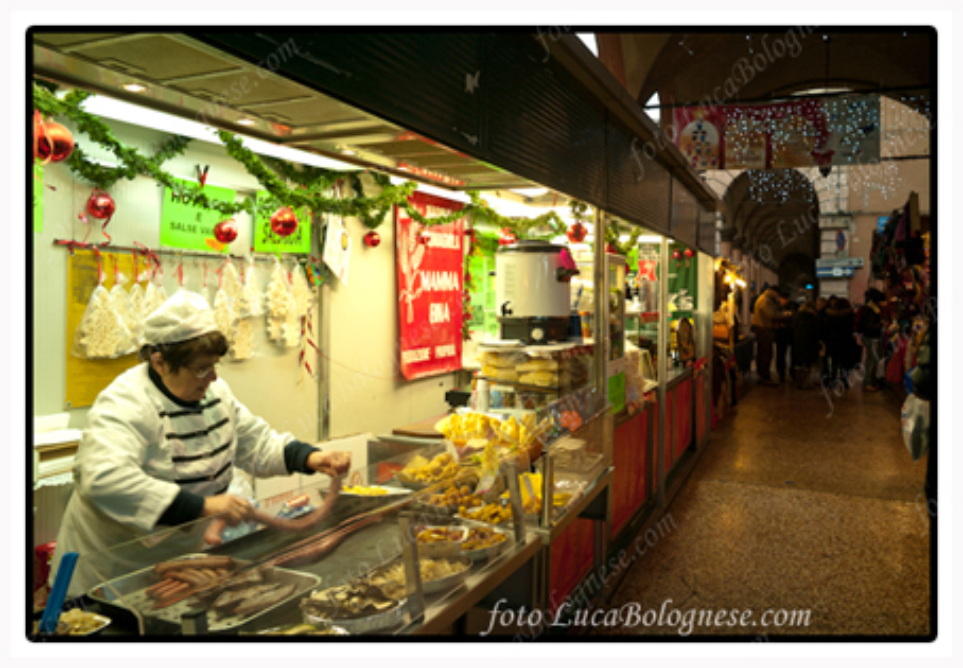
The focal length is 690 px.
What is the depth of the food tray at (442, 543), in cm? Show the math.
Edge pixels: (416, 536), (468, 535)
True size: about 17.6 cm
Size in pixels = sqrt((468 - 416)^2 + (536 - 535)^2) = 52 px
Distance from the camera = focal length * true size / size in pixels = 690 * 17.6 / 52 = 233.5 cm
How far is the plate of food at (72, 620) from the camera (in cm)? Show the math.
Edge pixels: (34, 622), (111, 622)
True size: about 18.8 cm
Size in pixels = 111 - 34 = 77 px
Distance from the camera = focal length * true size / size in pixels = 690 * 18.8 / 77 = 168.5 cm
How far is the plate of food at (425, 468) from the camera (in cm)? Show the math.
Edge pixels: (399, 481), (456, 460)
True size: about 25.5 cm
Size in pixels = sqrt((456 - 399)^2 + (481 - 460)^2) = 61 px
Distance from the camera = focal length * true size / size in pixels = 690 * 25.5 / 61 = 288.4 cm
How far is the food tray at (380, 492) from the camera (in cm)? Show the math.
Edge pixels: (340, 491), (411, 492)
True size: about 25.8 cm
Size in pixels = sqrt((411 - 340)^2 + (492 - 491)^2) = 71 px
Distance from the camera = focal length * true size / size in pixels = 690 * 25.8 / 71 = 250.7 cm
